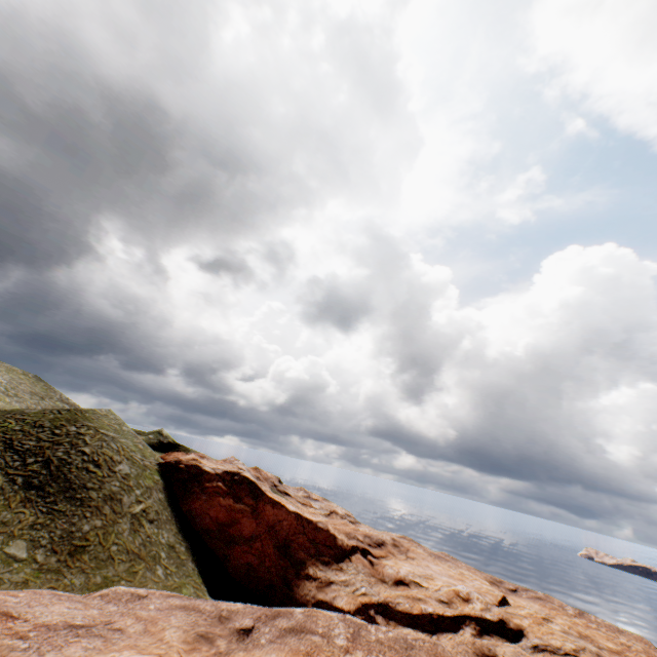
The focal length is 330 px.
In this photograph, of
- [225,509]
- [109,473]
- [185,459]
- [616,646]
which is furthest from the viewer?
[616,646]

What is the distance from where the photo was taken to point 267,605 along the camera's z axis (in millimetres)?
30516

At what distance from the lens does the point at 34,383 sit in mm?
60500

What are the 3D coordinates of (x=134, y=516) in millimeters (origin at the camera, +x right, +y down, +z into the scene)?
(-16982, 16531, 28828)

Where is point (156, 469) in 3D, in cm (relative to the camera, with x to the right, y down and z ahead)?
(-1904, 1563, 3638)

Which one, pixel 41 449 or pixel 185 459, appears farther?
pixel 185 459

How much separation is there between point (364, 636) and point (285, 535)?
1600cm

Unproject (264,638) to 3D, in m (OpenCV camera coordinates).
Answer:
(-4.02, 19.37, 20.56)

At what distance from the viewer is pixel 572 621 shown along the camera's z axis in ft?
151

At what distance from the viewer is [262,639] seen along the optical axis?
20.5m

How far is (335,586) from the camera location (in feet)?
112

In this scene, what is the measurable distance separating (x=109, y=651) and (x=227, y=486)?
21.9m

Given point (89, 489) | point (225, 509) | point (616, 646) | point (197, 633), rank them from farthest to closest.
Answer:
point (616, 646) → point (225, 509) → point (89, 489) → point (197, 633)

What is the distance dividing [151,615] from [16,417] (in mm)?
24940

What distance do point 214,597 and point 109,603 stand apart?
36.9ft

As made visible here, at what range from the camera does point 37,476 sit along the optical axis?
26.3m

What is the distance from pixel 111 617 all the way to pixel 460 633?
30368mm

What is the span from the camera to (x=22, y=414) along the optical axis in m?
32.5

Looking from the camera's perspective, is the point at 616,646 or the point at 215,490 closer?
the point at 215,490

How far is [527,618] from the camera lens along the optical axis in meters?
33.9

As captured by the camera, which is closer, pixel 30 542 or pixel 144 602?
pixel 144 602

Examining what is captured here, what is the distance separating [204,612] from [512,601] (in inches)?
1913

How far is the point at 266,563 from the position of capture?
1305 inches
